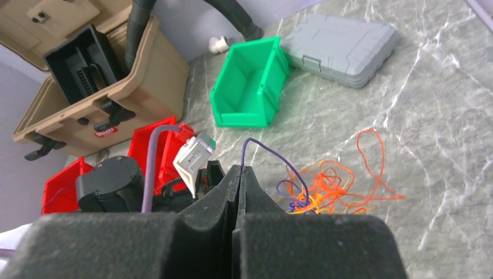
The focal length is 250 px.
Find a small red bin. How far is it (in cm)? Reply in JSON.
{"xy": [60, 203], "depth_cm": 61.6}
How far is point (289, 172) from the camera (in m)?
0.429
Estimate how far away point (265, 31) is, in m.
0.659
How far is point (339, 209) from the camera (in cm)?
36.4
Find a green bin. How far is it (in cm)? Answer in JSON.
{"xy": [245, 94], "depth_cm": 57.2}
